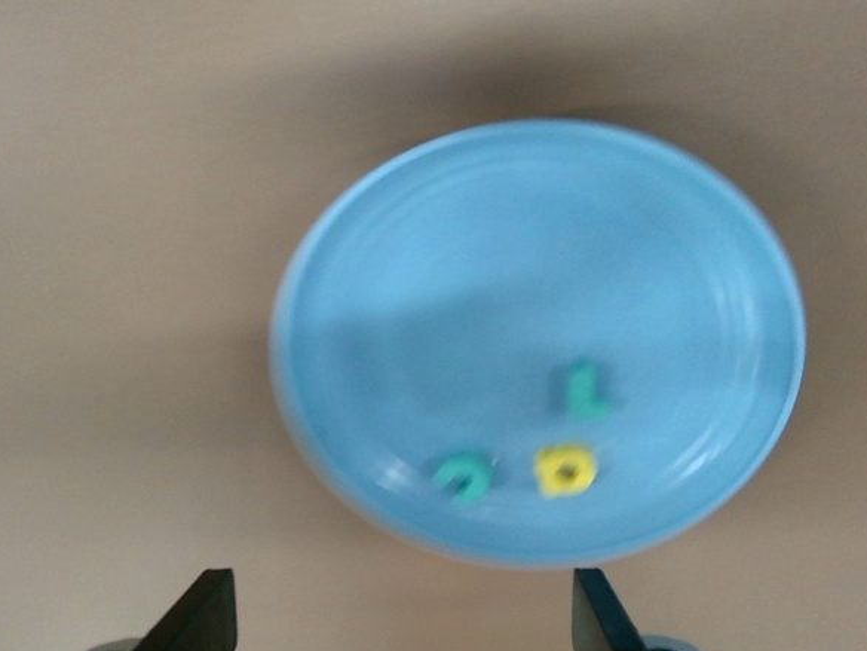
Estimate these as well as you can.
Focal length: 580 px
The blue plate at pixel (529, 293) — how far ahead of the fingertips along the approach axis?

6.3 cm ahead.

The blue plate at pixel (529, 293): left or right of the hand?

Right, as far as I can tell.

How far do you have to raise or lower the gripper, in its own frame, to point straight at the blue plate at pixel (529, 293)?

It's 8.4 cm up.

